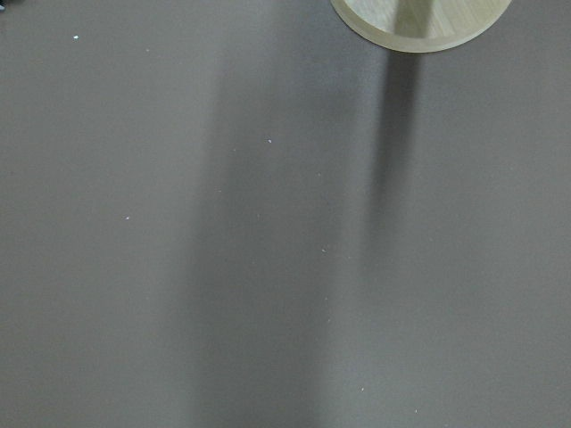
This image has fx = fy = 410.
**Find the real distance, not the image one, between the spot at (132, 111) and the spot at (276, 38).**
about 5.1 in

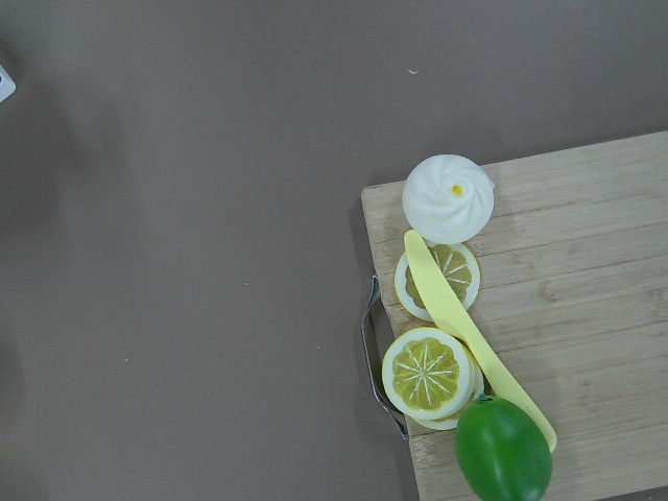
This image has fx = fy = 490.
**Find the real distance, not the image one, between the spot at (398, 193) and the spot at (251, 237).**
about 4.4 in

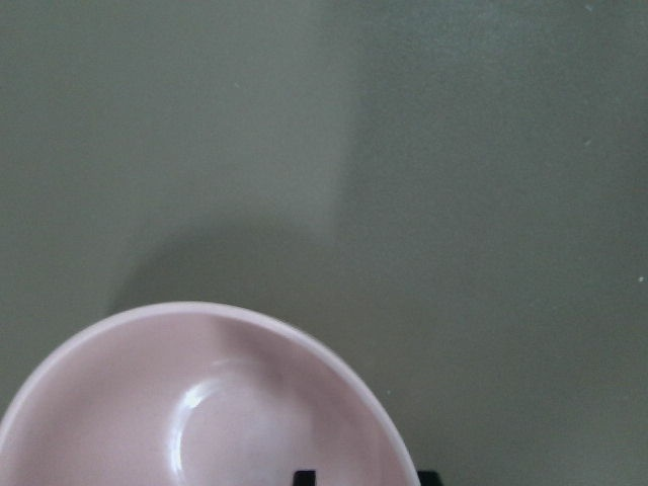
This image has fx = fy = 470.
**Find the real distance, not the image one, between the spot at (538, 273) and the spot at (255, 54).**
about 5.7 in

